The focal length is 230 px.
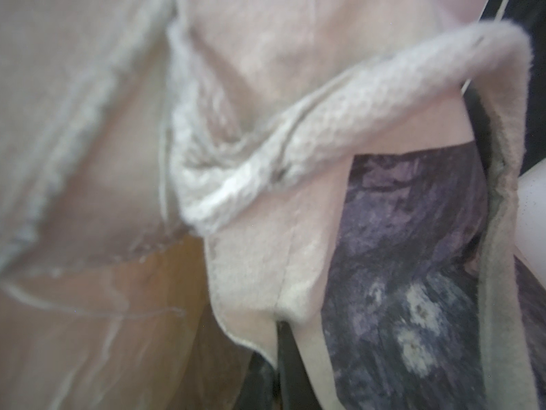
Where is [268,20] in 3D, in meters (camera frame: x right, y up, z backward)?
(-0.001, 0.036, -0.048)

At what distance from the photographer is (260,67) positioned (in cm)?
5.0

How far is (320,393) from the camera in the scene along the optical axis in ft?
0.35

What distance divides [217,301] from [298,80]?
0.07 m

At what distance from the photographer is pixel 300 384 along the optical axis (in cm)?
6.2

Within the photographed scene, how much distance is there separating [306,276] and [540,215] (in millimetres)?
318

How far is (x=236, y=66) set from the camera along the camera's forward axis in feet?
0.16

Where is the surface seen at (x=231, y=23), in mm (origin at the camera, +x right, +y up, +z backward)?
(-9, 35, -47)

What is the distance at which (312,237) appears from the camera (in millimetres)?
78

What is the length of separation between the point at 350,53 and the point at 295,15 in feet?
0.05

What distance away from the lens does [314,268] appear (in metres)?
0.08

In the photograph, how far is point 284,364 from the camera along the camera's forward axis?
0.07 meters

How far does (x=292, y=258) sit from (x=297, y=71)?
0.179 ft

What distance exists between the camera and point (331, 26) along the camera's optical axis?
5.2 centimetres

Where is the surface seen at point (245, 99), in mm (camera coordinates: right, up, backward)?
(-6, 22, -51)

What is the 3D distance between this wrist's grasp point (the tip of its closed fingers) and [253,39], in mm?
96

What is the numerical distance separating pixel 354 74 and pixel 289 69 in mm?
15

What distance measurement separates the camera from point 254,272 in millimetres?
80
